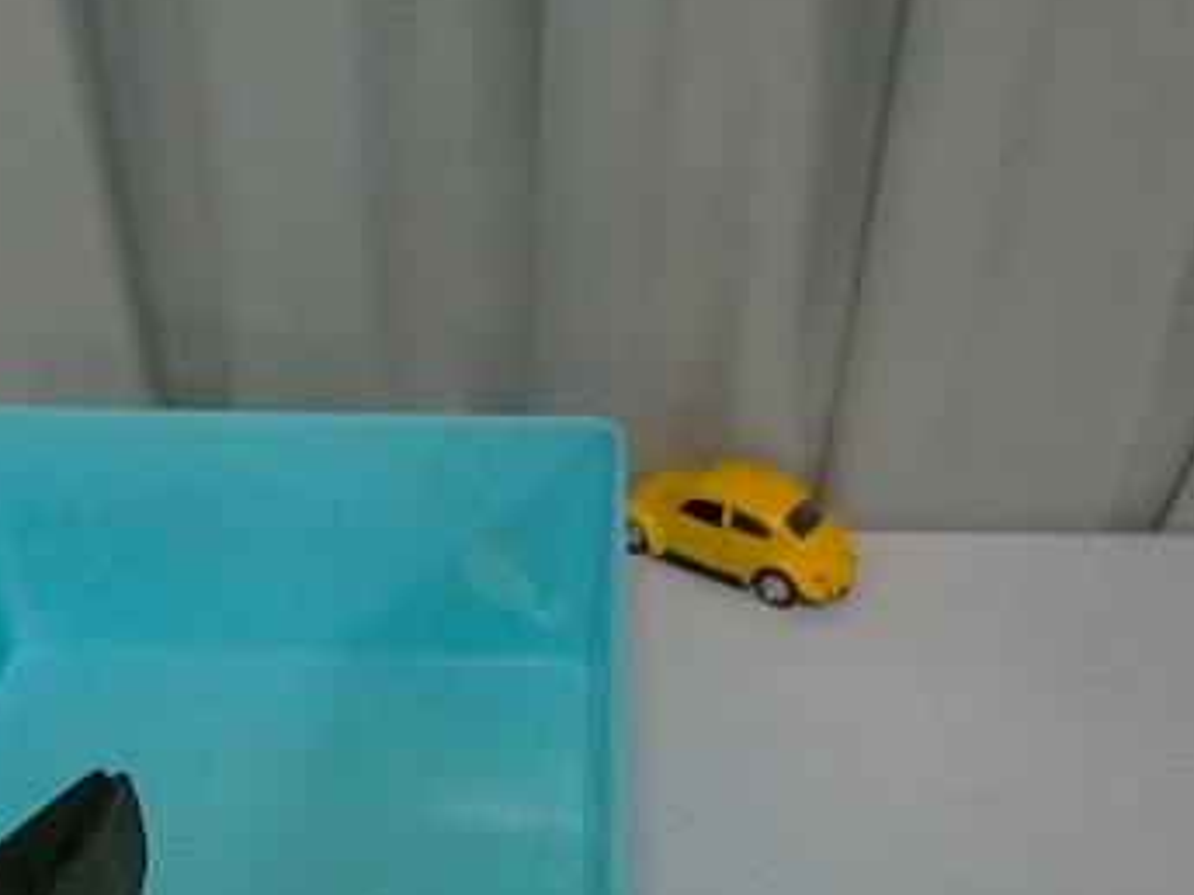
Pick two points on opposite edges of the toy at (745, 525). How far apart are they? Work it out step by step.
Real span ≈ 4.8 cm
Endpoints: (726, 576), (767, 469)
Apparent span = √((767 − 726)² + (576 − 469)²) = 115 px
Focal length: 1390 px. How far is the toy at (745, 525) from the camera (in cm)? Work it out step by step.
Distance from the camera = focal length × real span / apparent span = 1390 × 4.8 / 115 = 58.0 cm
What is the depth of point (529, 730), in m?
0.49
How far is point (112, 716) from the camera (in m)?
0.50
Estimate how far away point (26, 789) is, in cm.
46.8
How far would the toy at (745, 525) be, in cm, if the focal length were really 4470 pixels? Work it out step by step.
Distance from the camera = focal length × real span / apparent span = 4470 × 4.8 / 115 = 186.6 cm
